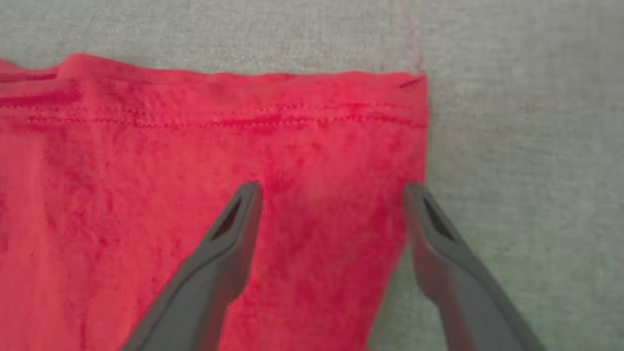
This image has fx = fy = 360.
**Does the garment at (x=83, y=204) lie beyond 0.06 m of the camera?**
Yes

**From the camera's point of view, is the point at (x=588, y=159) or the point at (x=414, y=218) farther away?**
point at (x=588, y=159)

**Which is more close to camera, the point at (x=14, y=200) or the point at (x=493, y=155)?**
point at (x=493, y=155)

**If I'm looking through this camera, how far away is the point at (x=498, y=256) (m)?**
0.111

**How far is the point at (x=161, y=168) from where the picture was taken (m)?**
0.135

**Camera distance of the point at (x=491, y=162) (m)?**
0.119

